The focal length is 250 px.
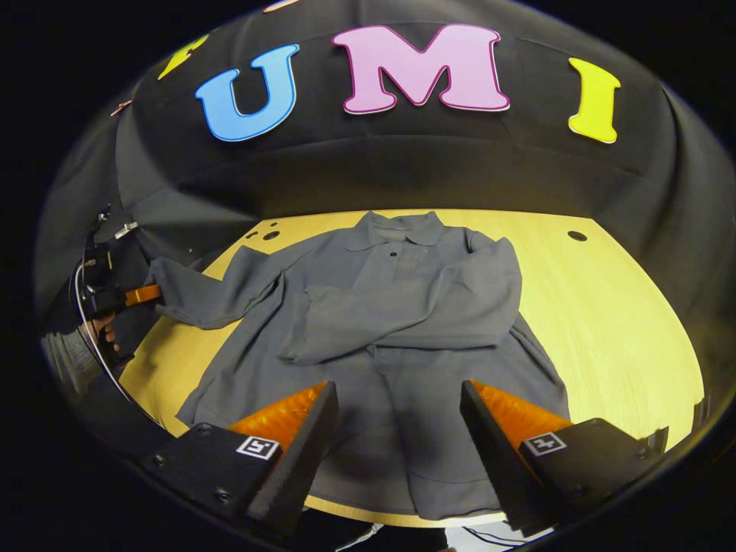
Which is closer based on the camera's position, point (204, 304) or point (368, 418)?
point (368, 418)

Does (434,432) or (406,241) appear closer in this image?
(434,432)

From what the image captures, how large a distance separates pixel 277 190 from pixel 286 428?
2.314 feet

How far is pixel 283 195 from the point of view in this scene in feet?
2.182

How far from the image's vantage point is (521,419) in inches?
3.02

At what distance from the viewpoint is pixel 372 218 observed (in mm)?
595

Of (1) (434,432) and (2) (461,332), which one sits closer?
(1) (434,432)

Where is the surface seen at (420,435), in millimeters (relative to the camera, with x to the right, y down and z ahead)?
(45, 171, 184)

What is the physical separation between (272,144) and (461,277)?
0.571 m

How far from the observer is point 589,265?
0.341 meters

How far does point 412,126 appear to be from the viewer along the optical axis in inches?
17.20

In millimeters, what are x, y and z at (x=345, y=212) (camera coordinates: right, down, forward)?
(-68, -207, 694)

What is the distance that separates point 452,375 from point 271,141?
66.9cm

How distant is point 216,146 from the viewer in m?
0.517

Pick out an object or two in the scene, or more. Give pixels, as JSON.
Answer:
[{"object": "wooden table", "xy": [613, 321]}]

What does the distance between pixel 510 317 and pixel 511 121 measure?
0.470 m

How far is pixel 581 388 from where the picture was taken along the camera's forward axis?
171 mm

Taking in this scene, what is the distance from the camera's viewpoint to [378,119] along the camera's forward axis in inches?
17.24
